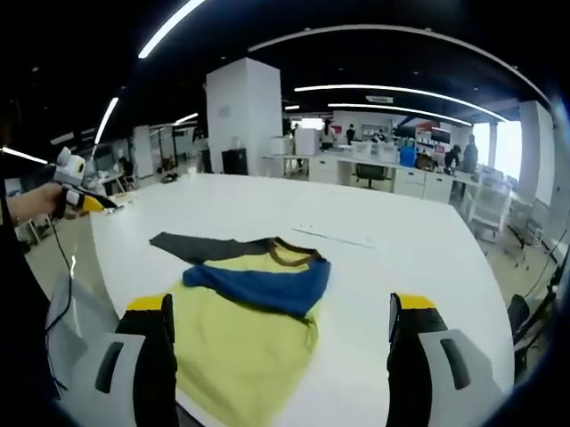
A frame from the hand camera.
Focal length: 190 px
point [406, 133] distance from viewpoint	4.87 meters
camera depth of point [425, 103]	4.07 meters
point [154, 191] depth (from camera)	1.28 meters
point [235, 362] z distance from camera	0.22 meters
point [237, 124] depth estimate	2.88 meters
